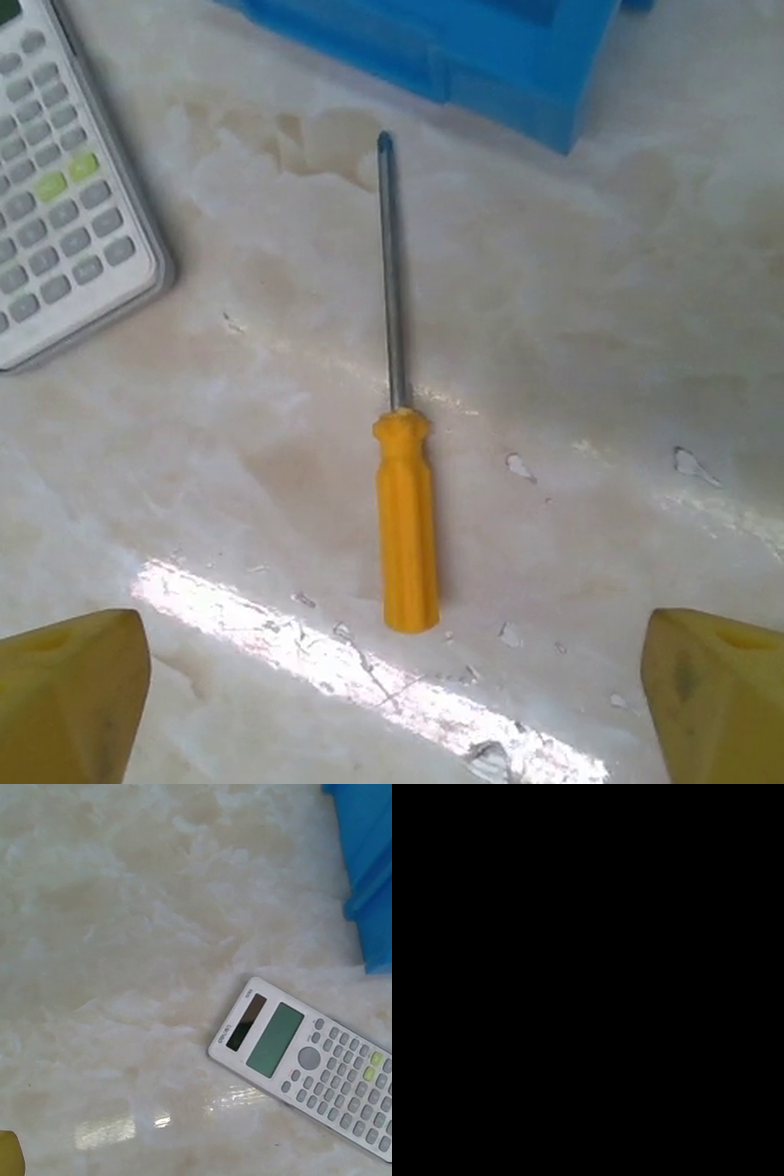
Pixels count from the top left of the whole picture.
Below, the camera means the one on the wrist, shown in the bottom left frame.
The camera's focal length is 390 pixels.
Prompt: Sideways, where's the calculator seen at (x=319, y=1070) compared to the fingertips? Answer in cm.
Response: 8 centimetres right, more or less.

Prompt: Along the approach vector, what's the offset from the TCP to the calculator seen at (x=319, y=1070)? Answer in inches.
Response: Looks like 7 inches.

